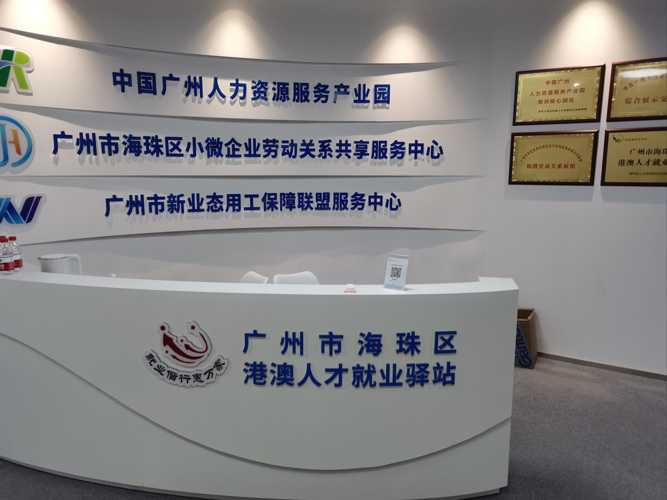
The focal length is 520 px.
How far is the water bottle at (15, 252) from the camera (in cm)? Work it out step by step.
Edge pixels: (11, 235), (20, 271)
Real size ≈ 18.2 cm
Size in the image = √((20 - 11)² + (271 - 235)²) = 37 px
Distance = focal length · real size / size in the image = 520 · 18.2 / 37 = 255.8 cm
